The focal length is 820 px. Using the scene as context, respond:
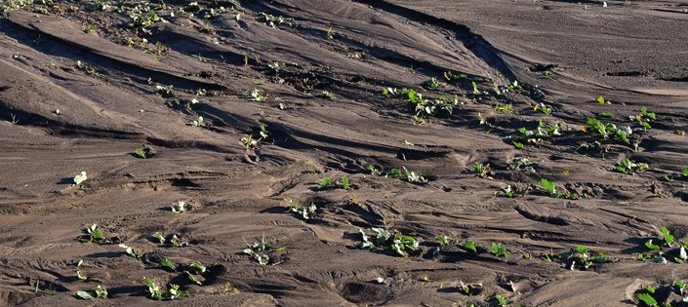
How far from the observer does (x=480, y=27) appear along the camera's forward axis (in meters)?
12.5

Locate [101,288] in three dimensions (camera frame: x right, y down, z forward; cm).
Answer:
(-173, 97, 586)

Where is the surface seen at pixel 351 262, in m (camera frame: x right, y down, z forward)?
(0.06, 0.85, 6.43)

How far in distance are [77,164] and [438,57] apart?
5445mm

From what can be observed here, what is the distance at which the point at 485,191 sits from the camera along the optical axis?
7.87 metres

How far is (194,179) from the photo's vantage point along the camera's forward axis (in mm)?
7903

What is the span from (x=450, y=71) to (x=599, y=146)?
107 inches

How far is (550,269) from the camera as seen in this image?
21.2 ft

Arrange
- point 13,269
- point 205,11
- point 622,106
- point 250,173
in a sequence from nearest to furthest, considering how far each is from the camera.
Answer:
point 13,269
point 250,173
point 622,106
point 205,11

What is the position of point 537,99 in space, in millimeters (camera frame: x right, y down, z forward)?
(2447, -681, 10467)

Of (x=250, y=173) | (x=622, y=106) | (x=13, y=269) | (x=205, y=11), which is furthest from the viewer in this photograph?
(x=205, y=11)

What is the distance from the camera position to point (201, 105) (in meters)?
9.75

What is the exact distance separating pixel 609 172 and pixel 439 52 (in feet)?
12.9

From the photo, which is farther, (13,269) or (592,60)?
(592,60)

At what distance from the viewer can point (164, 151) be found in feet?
27.8

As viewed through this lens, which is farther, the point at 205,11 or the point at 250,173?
the point at 205,11

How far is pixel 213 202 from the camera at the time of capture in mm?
7474

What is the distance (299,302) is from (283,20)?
741cm

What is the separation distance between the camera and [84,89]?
1007cm

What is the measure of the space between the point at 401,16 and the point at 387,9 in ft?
1.31

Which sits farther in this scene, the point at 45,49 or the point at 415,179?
the point at 45,49

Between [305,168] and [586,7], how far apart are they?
23.9 ft

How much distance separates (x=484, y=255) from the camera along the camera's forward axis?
21.8 ft
